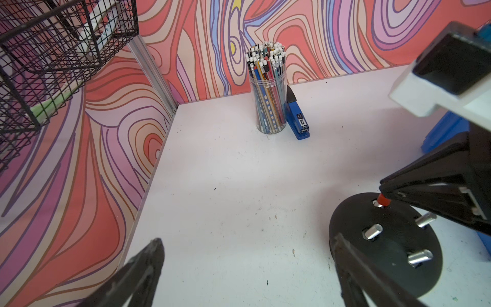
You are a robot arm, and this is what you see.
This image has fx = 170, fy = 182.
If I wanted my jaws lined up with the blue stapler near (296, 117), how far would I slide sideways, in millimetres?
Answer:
Approximately 126 millimetres to the right.
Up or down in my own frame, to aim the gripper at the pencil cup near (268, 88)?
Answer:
Move up.
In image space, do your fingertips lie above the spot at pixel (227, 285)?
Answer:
Yes.
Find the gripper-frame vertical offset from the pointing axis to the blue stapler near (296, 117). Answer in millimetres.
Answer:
Shift 36 millimetres down.
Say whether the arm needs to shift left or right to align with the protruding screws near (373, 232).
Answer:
Pretty sure it's right.
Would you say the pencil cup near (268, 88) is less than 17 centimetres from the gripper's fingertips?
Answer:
no
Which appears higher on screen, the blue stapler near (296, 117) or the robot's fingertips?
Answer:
The blue stapler near (296, 117) is higher in the photo.
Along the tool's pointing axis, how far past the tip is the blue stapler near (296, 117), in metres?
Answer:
Looks like 0.358 metres.
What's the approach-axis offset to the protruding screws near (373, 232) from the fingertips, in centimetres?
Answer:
Around 7.3 centimetres forward.
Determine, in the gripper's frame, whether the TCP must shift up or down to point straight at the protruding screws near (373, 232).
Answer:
Go down.
